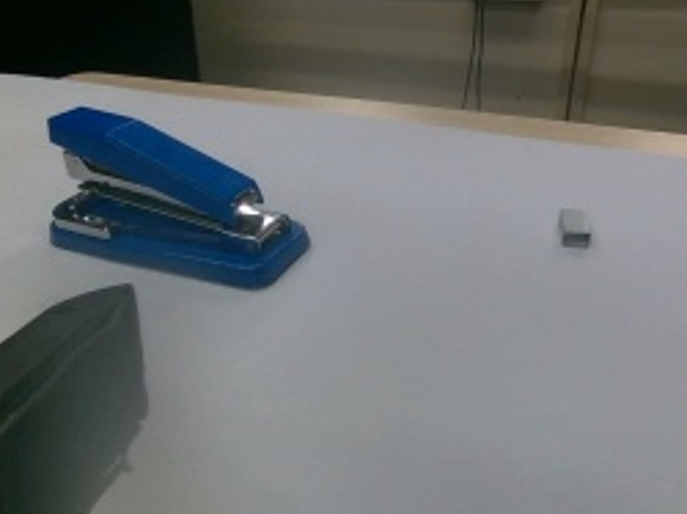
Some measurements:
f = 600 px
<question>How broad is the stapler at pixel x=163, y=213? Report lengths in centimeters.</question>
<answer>6.0 cm</answer>
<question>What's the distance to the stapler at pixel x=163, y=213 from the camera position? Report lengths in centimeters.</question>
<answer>28.4 cm</answer>
